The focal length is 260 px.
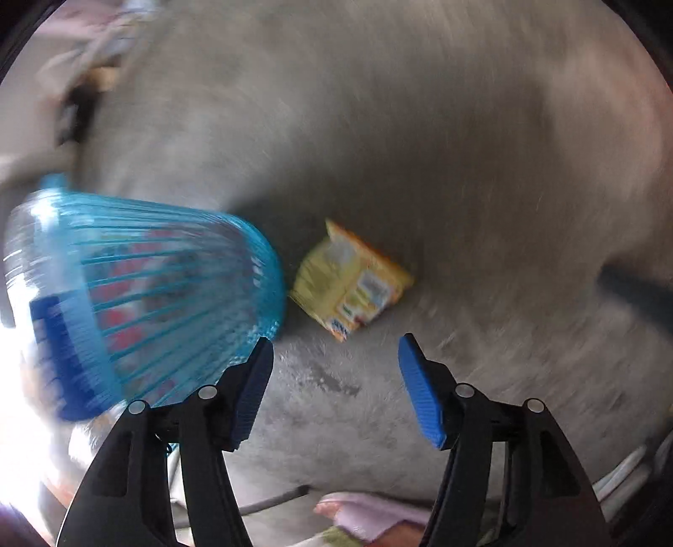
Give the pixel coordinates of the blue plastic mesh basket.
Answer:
(177,295)

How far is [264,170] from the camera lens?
9.82 inches

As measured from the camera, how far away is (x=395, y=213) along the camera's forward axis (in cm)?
21.7

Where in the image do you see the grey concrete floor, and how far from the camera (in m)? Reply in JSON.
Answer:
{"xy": [421, 147], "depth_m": 0.196}

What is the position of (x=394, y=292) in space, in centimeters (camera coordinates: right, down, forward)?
(5.3, 1.2, 22.3)

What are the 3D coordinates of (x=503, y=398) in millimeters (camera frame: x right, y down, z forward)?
(184, 130, 215)

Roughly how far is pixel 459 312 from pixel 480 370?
7.0 centimetres

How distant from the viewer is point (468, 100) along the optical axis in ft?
0.552

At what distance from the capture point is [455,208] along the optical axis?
0.651ft

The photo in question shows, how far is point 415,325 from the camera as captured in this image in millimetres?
233

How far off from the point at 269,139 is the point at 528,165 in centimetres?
25.5

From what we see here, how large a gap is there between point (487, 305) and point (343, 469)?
0.315m

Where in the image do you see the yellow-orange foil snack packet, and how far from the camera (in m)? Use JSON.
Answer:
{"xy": [351, 282], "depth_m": 0.233}

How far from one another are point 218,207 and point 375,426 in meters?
0.325

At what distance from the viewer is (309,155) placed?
23.0 cm

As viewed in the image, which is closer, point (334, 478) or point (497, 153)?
point (497, 153)

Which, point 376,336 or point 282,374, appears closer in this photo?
point 376,336

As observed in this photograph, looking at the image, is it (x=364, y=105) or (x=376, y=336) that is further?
(x=376, y=336)

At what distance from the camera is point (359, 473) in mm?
308

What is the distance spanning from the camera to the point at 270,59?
0.217 metres
